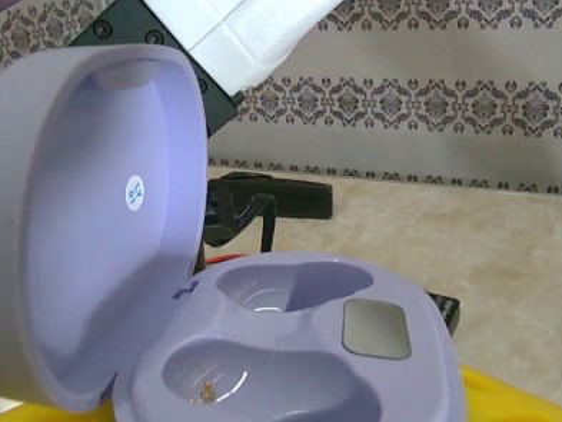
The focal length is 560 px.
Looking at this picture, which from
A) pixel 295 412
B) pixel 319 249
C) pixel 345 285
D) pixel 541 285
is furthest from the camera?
pixel 319 249

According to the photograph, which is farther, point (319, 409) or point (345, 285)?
point (345, 285)

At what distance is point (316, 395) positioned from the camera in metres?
0.068

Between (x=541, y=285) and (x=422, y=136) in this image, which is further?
(x=422, y=136)

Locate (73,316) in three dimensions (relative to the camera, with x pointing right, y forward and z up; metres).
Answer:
(-0.026, 0.071, -0.013)

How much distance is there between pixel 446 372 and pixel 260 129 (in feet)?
2.596

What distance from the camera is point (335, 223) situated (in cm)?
61.7

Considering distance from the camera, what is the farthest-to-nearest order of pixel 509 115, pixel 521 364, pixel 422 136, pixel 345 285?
pixel 422 136, pixel 509 115, pixel 521 364, pixel 345 285

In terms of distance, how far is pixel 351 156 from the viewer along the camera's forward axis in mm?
803

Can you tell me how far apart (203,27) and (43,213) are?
0.146 metres

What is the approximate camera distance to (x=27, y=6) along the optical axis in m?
0.719

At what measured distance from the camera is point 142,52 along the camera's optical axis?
0.073 metres

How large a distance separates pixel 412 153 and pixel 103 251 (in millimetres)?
717

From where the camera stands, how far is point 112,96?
2.97 inches

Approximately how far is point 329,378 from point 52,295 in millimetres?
34

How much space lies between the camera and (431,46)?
68.7 centimetres

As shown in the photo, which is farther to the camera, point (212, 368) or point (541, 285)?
point (541, 285)

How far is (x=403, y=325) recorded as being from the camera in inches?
3.00

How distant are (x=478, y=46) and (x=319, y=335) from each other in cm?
67.1

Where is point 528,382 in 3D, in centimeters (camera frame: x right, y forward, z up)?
(17.2, 39.1, -11.9)

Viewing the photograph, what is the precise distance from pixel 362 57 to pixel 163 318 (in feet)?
2.286

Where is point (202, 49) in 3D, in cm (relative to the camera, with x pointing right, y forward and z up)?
(-2.8, 19.7, 5.7)

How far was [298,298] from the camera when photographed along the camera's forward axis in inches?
3.75
